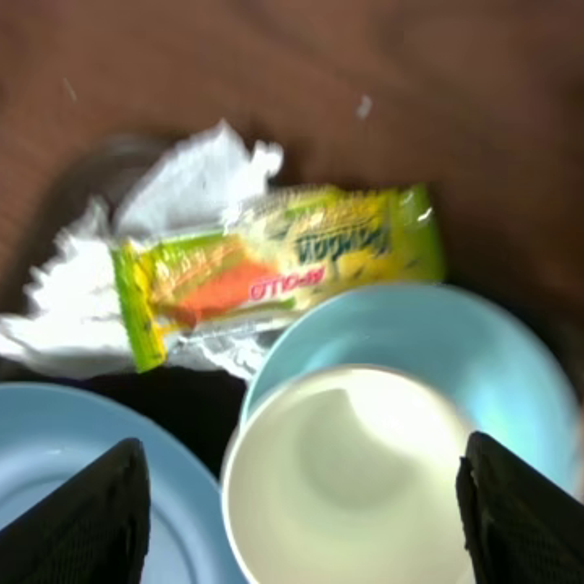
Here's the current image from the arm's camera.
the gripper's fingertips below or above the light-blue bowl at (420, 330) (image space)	below
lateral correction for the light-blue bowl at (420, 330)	right
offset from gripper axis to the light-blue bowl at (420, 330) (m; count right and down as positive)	0.050, 0.032
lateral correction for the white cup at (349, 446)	right
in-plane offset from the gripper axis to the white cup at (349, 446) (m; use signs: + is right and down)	0.015, 0.033
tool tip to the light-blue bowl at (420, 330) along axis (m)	0.115
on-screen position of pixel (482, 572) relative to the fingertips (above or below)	below
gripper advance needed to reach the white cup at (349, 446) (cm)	4.8
